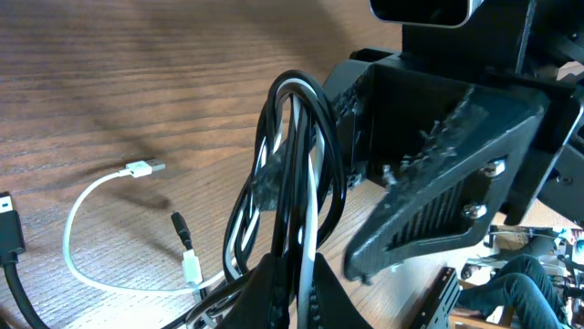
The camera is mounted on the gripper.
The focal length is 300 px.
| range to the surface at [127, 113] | 0.23 meters. |
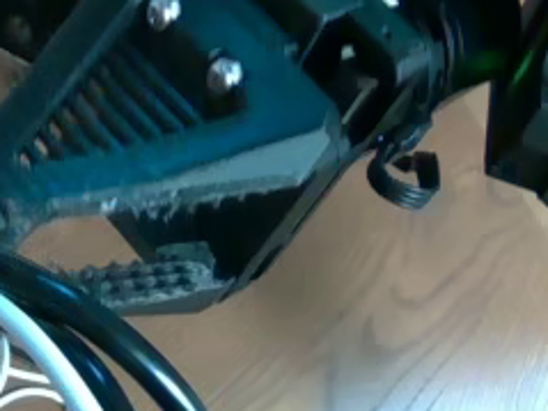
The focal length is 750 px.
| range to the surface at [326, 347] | 0.55 meters. |
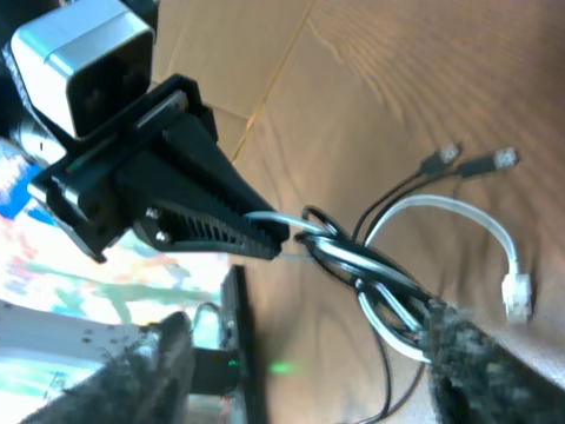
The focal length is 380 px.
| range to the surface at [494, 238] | 0.27 meters. |
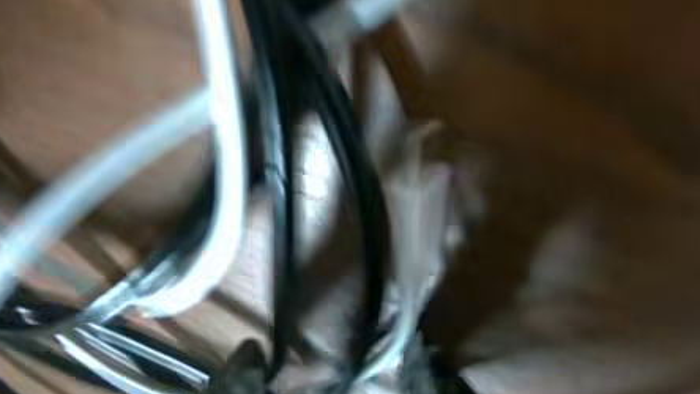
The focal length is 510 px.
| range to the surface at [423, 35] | 0.07 meters. |
